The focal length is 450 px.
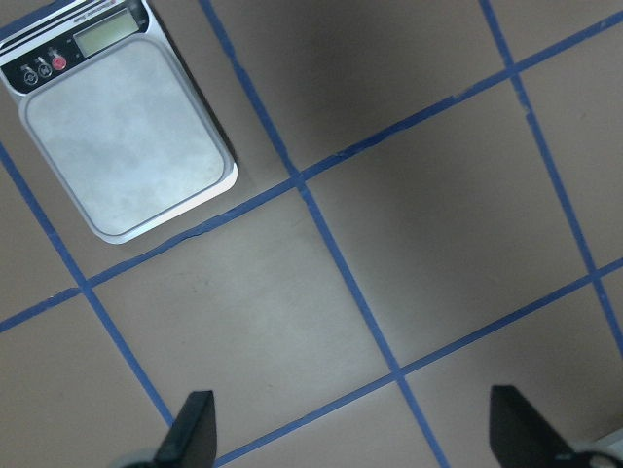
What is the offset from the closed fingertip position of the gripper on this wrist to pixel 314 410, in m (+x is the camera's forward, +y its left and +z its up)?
(0.332, 0.012, -0.133)

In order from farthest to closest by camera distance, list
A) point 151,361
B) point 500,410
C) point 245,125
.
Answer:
point 151,361
point 245,125
point 500,410

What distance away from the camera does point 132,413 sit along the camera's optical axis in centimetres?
47.8

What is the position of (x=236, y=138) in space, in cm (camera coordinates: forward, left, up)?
(43.9, 7.6, 9.4)

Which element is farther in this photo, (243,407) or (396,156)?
(243,407)

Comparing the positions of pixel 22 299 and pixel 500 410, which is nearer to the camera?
pixel 500 410

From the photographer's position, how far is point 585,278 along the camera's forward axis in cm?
48.8

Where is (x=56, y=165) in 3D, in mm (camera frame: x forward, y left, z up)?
(398, 227, 62)

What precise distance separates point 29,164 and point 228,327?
0.813 ft

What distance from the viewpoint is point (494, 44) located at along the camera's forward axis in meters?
0.442

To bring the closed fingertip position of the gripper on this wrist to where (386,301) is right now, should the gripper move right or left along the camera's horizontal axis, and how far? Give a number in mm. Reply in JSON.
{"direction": "right", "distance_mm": 65}

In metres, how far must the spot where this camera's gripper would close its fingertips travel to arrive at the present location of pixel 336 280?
0.310

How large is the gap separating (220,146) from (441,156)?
0.219 m

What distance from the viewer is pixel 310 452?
50.0cm

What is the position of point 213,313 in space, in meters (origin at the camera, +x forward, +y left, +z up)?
(0.467, 0.104, -0.080)

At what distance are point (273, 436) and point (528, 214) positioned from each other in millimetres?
362

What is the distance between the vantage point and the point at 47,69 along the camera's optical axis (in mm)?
398

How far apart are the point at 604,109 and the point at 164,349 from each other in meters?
0.516

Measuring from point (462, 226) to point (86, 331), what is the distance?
40.2cm

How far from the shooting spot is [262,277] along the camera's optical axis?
464mm

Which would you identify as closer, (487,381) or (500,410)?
(500,410)

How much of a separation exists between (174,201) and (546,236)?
38.0 centimetres

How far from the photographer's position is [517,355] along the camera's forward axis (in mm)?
497

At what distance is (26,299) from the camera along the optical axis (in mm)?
451

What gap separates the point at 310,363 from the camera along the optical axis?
48.3 centimetres

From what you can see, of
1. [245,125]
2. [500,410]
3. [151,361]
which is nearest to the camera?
[500,410]

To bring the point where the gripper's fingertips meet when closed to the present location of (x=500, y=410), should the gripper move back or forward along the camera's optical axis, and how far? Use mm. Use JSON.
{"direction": "back", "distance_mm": 24}
